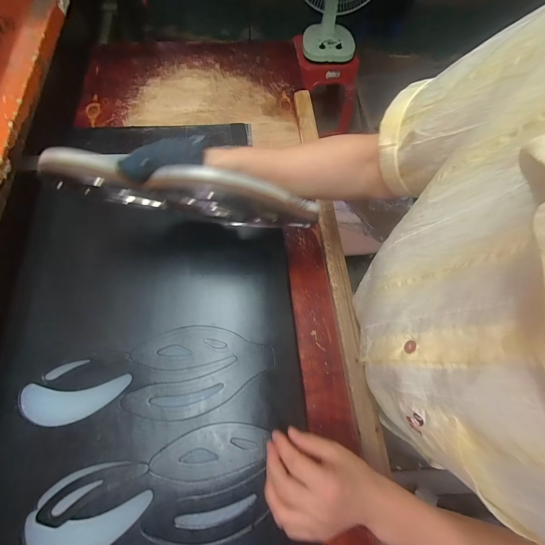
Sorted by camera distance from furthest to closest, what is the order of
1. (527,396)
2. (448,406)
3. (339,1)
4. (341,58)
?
(341,58)
(339,1)
(448,406)
(527,396)

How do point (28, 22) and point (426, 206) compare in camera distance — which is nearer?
point (426, 206)

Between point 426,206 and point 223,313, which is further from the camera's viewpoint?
point 223,313

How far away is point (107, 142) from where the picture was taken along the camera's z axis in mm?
542

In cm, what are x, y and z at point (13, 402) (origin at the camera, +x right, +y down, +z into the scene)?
(-31.8, 15.9, 32.4)

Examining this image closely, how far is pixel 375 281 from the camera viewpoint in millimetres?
282

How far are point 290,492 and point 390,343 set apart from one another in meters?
0.175

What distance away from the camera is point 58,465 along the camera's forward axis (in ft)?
1.000

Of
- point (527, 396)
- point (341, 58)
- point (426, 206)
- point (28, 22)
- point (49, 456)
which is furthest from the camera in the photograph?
point (341, 58)

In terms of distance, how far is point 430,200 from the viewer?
0.704 ft

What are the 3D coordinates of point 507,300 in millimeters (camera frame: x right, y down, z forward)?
(144, 17, 163)

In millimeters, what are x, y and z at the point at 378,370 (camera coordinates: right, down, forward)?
(108, 100, 270)

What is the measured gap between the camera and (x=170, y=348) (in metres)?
0.358

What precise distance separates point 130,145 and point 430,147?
0.532m

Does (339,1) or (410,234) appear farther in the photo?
(339,1)

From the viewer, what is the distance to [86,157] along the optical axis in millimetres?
268

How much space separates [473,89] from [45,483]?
1.825 feet

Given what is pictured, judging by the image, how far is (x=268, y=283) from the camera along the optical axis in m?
0.404

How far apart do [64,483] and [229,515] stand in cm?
19.1

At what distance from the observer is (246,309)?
0.382 meters

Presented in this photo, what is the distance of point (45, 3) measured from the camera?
0.485 meters

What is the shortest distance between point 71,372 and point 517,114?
0.503m

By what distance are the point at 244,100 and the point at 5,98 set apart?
1.379ft
